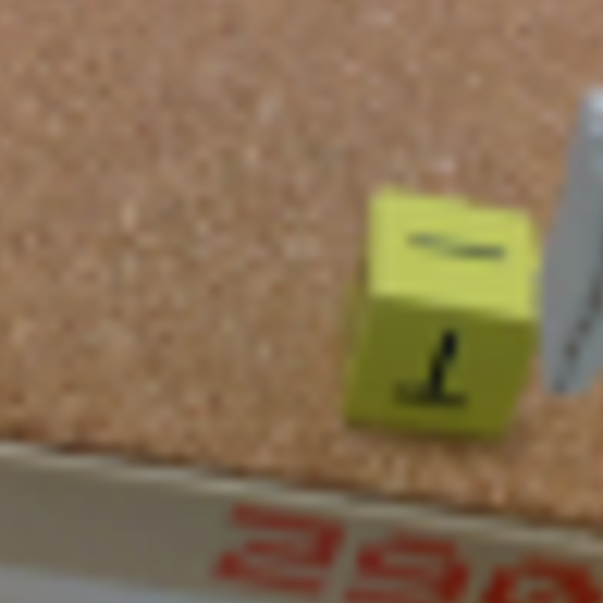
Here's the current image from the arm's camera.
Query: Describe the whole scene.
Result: A yellow-green block with black marks sits on a speckled brown surface that looks like cork. A grey object is partly visible at the right edge. Along the bottom is a pale edge with red characters printed on it.
Query: Tell me the distance from the viewpoint to the small yellow cube at pixel column 449, row 313. Answer in inches. No need to be exact.
Result: 10 inches
Query: How far from the small yellow cube at pixel column 449, row 313 is the spot at pixel column 473, row 67, in inches? No need to be exact.
Result: 6 inches
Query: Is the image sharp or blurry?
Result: Blurry and low resolution
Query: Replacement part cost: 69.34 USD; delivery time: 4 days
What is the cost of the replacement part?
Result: 69.34 USD
Query: Is the spot at pixel column 424, row 190 in front of the spot at pixel column 510, row 461, as seen from the camera?
Result: no
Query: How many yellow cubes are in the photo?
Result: One
Query: How far are the spot at pixel column 510, row 461 and the spot at pixel column 326, row 104 from each other, in inches? No need to be exact.
Result: 5 inches
